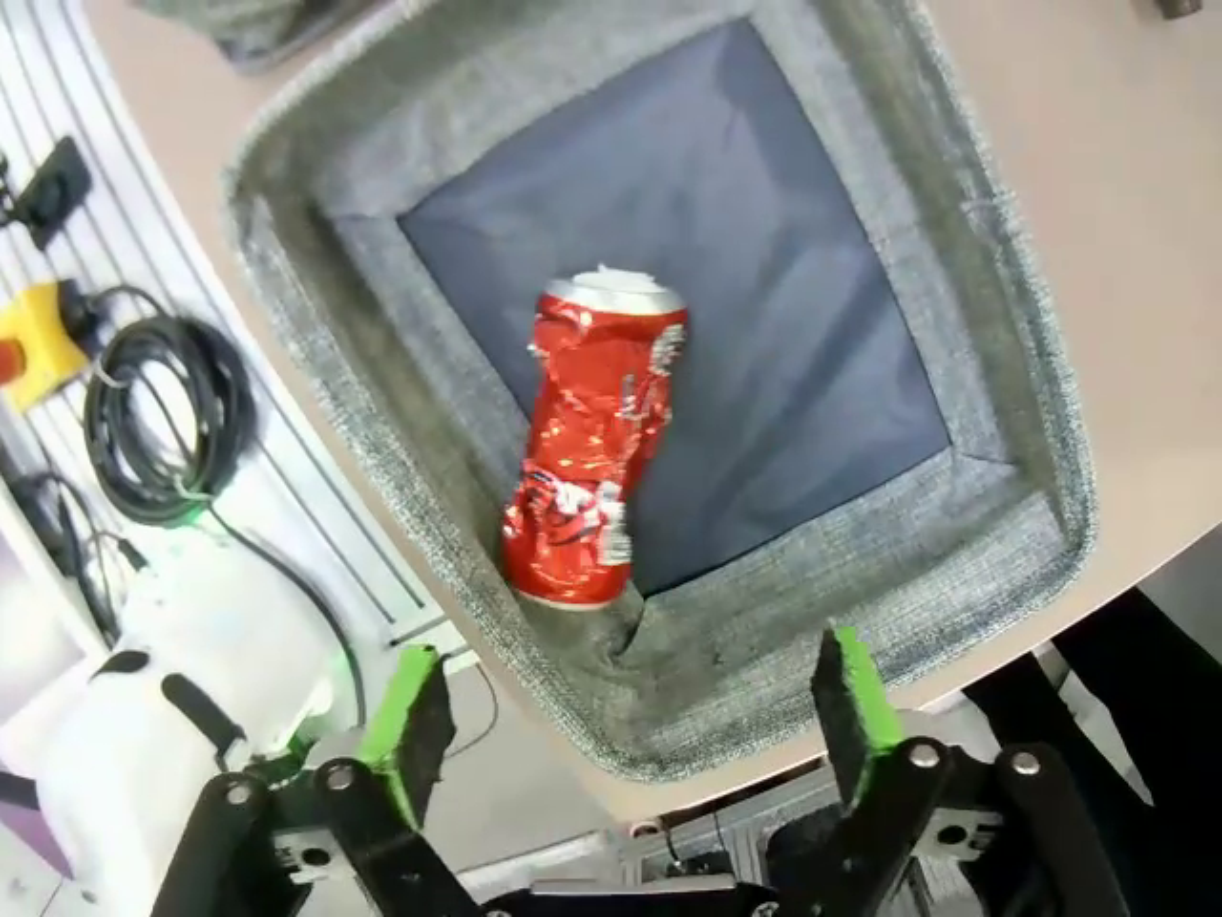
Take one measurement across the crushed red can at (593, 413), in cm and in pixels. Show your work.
Physical size ≈ 12.6 cm
Edges: (558, 608), (620, 270)
Apparent size = √((620 - 558)² + (608 - 270)²) = 344 px
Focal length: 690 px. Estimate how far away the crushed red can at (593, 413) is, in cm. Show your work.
Distance from the camera = focal length · physical size / apparent size = 690 · 12.6 / 344 = 25.3 cm
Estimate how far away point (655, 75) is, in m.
0.236
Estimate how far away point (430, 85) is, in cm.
22.8
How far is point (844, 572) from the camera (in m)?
0.292
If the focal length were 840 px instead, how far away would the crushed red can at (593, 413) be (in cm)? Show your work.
Distance from the camera = focal length · physical size / apparent size = 840 · 12.6 / 344 = 30.8 cm
